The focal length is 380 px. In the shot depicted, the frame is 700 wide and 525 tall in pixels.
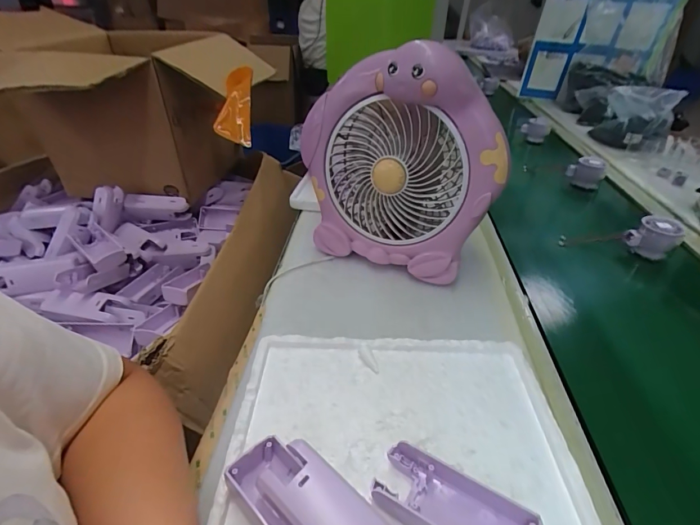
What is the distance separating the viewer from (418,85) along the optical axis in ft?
1.395

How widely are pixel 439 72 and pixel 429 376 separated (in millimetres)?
317

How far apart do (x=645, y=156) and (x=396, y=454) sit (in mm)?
1016

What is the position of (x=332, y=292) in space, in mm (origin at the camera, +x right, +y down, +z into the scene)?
(-24, 40, 524)

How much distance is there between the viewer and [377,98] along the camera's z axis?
453 mm

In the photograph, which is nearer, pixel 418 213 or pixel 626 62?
pixel 418 213

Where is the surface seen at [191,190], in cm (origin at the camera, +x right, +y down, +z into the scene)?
(-29.4, -13.3, 71.0)

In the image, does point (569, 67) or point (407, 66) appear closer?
point (407, 66)

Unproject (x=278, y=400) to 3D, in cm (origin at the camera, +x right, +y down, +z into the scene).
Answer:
(-6.6, 12.7, 35.4)

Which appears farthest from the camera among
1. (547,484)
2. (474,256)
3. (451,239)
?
(474,256)

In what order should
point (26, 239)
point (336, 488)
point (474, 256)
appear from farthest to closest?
point (26, 239), point (474, 256), point (336, 488)

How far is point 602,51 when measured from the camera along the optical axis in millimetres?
1306

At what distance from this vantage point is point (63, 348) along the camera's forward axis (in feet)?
0.852

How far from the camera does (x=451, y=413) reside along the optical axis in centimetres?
34.6

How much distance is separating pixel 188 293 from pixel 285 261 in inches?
5.48

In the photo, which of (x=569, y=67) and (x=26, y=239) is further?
(x=569, y=67)

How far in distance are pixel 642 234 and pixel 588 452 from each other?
40.6cm

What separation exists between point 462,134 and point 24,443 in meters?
0.456

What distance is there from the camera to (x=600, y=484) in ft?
1.046

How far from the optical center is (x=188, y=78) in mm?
573

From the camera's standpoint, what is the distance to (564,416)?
36.6 cm

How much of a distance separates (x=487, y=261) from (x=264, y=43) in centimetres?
226.0

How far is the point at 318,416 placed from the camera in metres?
0.343
